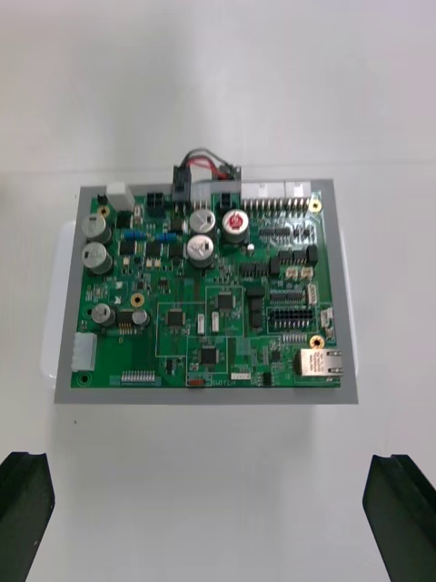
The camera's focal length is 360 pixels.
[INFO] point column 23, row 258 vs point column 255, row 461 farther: point column 23, row 258
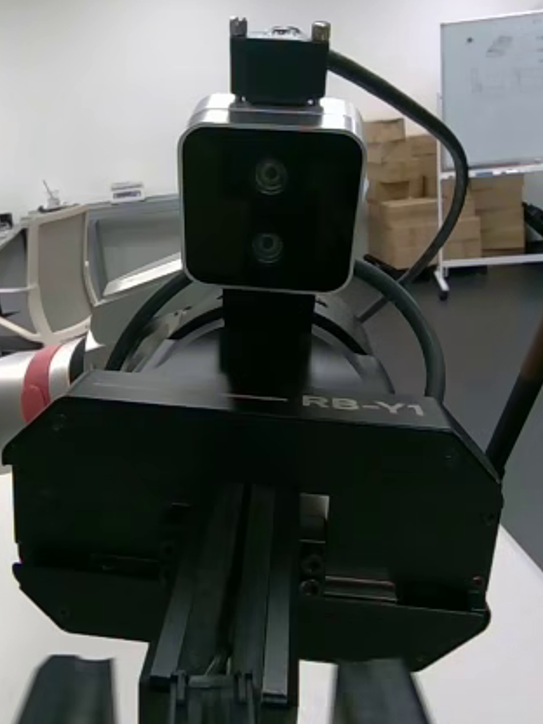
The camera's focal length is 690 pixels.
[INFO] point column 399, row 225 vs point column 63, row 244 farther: point column 399, row 225
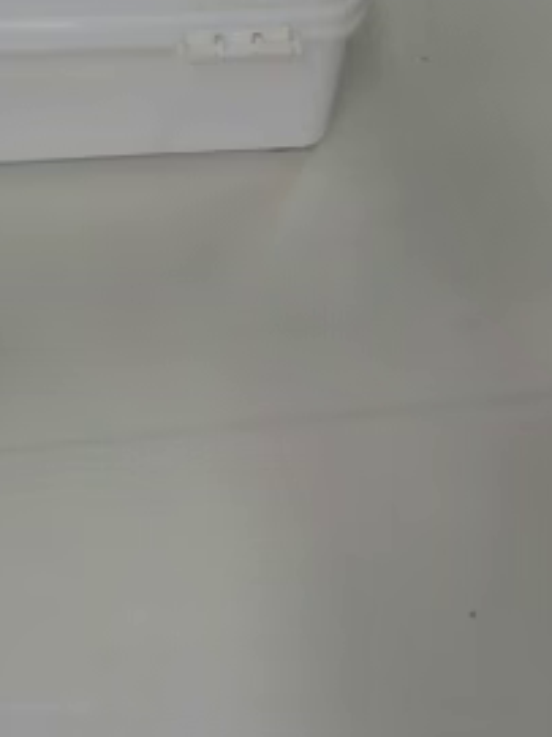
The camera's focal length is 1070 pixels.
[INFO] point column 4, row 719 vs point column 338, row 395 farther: point column 338, row 395
